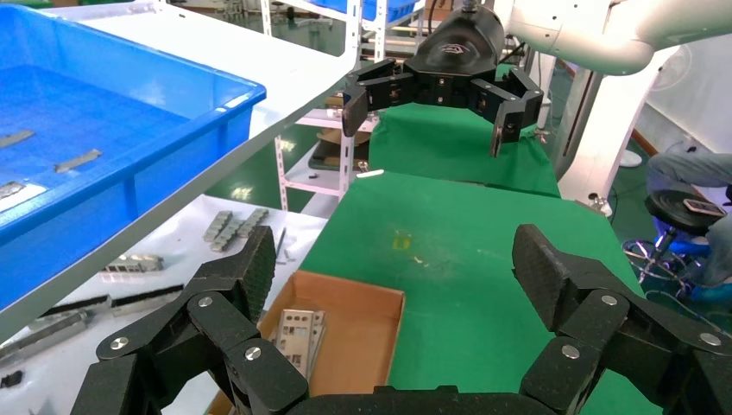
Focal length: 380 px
The range from the camera to pixel (159, 204) is 327 mm.
The range from the camera to pixel (306, 326) is 521 mm.
The range from the camera to pixel (705, 63) is 2563 mm.
The range from the camera to pixel (20, 125) is 386 mm.
The range from the camera to pixel (665, 119) is 2887 mm.
